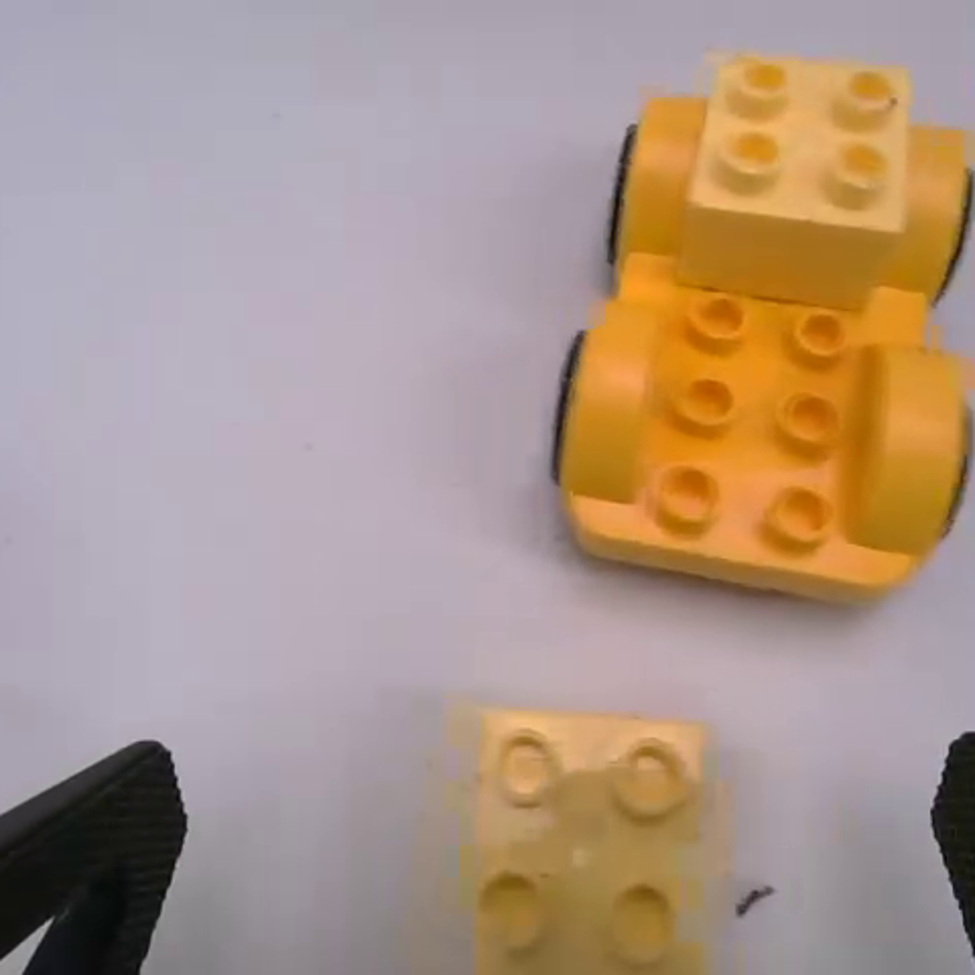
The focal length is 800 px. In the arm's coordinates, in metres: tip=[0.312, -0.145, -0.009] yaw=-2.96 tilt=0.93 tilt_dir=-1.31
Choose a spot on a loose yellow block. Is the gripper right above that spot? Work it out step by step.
Loose yellow block: at (583, 837)
Where the gripper would land: (570, 792)
Gap right in the image ≈ 0.001 m
Gap up in the image ≈ -0.005 m
Image right, in the arm's axes = (cos(yaw), sin(yaw)) = (cos(-2.96), sin(-2.96)) = (-0.984, -0.181)
Image up, in the arm's axes = (-sin(yaw), cos(yaw)) = (0.181, -0.984)
Move = gap right × image right + gap up × image up = 0.001 × (-0.984, -0.181) + (-0.005) × (0.181, -0.984) = (-0.002, 0.005) m
Goal = tip + move = (0.312, -0.145) + (-0.002, 0.005) = (0.310, -0.140) m
Length of the move = √((-0.002)² + 0.005²) = 0.005 m
Lined up (within 0.02 m)? 0.005 < 0.02, so yes
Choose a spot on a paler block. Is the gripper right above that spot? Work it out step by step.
Paler block: at (793, 193)
Where the gripper would land: (570, 792)
Gap right in the image ≈ 0.037 m
Gap up in the image ≈ 0.083 m
Image right, in the arm's axes = (cos(yaw), sin(yaw)) = (cos(-2.96), sin(-2.96)) = (-0.984, -0.181)
Image up, in the arm's axes = (-sin(yaw), cos(yaw)) = (0.181, -0.984)
Move = gap right × image right + gap up × image up = 0.037 × (-0.984, -0.181) + 0.083 × (0.181, -0.984) = (-0.021, -0.088) m
Goal = tip + move = (0.312, -0.145) + (-0.021, -0.088) = (0.291, -0.233) m
Length of the move = √((-0.021)² + (-0.088)²) = 0.090 m
Lined up (within 0.02 m)? 0.090 ≥ 0.02, so no
